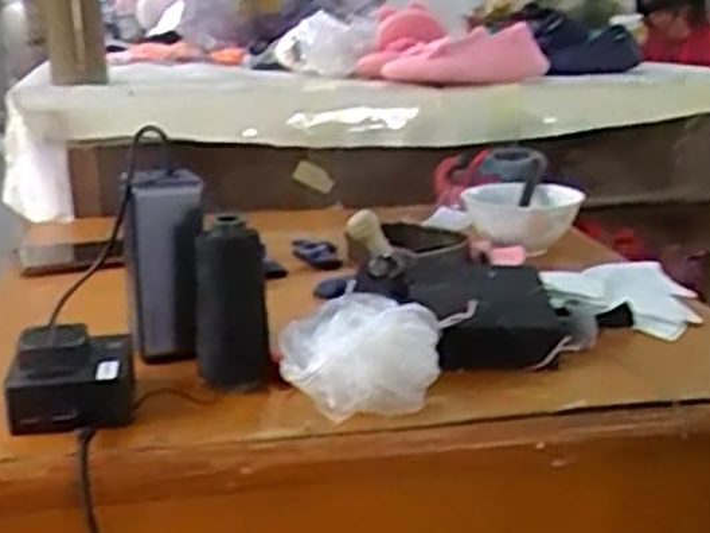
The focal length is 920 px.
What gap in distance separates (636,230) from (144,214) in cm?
93.0

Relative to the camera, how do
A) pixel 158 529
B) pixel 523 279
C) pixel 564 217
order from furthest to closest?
pixel 564 217 > pixel 523 279 > pixel 158 529

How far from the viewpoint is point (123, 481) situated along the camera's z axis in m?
0.517

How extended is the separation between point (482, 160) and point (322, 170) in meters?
0.208

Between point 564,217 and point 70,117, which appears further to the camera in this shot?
point 70,117

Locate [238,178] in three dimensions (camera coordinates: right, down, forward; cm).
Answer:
(-13.7, -10.4, 109.5)

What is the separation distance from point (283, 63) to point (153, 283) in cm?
90.3

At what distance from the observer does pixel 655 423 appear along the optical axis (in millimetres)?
572

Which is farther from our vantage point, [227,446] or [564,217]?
[564,217]

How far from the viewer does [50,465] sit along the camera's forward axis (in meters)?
0.522

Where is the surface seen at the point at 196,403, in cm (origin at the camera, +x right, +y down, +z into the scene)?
(-10.1, 8.7, 59.4)

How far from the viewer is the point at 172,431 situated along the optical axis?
1.834 feet

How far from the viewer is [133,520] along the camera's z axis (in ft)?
1.683

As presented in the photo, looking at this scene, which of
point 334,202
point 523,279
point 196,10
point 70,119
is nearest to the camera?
point 523,279

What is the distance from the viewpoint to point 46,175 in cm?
109.6

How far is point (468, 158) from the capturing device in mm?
1144

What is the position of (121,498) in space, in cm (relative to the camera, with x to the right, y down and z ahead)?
(-12.8, 12.7, 51.1)

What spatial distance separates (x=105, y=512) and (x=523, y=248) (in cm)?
49.4

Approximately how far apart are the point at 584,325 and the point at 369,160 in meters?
0.548

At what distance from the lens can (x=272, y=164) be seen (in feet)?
3.783

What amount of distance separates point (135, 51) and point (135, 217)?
3.568 feet

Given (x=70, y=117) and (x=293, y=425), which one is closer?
(x=293, y=425)

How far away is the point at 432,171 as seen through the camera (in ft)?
3.744
